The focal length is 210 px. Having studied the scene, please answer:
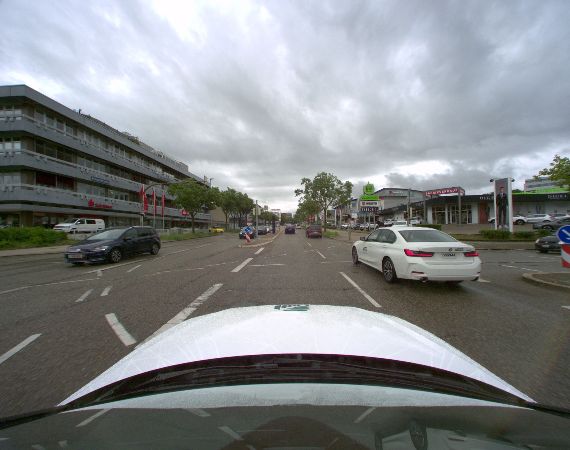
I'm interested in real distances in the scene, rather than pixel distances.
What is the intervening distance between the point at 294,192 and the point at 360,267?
29.7 meters

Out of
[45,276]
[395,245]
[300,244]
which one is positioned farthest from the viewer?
[300,244]

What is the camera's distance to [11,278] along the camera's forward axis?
22.1 feet

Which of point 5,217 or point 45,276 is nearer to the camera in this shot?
point 45,276

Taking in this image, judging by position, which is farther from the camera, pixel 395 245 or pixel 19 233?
pixel 19 233

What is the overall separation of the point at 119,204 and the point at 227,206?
2134 centimetres

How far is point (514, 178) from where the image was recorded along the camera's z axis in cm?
2009

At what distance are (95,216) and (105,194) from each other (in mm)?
4713

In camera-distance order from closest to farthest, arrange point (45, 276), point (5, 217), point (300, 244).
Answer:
point (45, 276) < point (300, 244) < point (5, 217)

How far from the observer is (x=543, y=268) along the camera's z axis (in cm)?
699

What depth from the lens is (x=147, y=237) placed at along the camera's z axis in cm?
1179

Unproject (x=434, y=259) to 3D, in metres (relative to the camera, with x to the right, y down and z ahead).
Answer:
(2.90, 0.70, 4.25)

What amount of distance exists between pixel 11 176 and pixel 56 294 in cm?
3450

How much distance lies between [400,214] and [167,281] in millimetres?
53795

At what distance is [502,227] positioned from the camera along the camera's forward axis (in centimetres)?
2032

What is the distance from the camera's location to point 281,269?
24.7 feet

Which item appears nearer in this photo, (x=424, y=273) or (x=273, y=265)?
(x=424, y=273)

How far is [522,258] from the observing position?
9.17m

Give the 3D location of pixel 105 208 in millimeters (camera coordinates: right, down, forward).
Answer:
(-29034, -2375, 33704)

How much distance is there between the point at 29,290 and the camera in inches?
211

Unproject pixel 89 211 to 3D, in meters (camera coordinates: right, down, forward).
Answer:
(-28.50, -1.74, 30.53)

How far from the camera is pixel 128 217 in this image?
3993 cm

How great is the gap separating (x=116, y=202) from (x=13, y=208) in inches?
512
